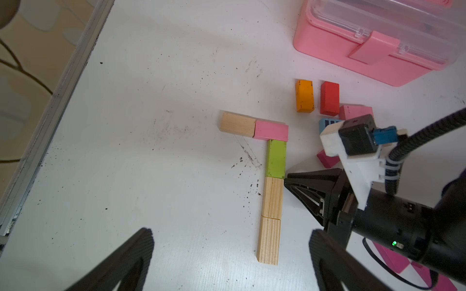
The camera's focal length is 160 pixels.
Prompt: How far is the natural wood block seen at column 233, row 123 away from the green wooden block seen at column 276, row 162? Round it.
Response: The natural wood block seen at column 233, row 123 and the green wooden block seen at column 276, row 162 are 9 cm apart.

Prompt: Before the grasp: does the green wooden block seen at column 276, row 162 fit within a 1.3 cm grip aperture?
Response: no

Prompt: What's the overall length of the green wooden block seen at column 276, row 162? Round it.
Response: The physical length of the green wooden block seen at column 276, row 162 comes to roughly 6 cm.

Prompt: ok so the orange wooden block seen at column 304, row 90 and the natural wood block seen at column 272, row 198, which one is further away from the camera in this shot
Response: Depth comparison of the orange wooden block seen at column 304, row 90 and the natural wood block seen at column 272, row 198: the farther is the orange wooden block.

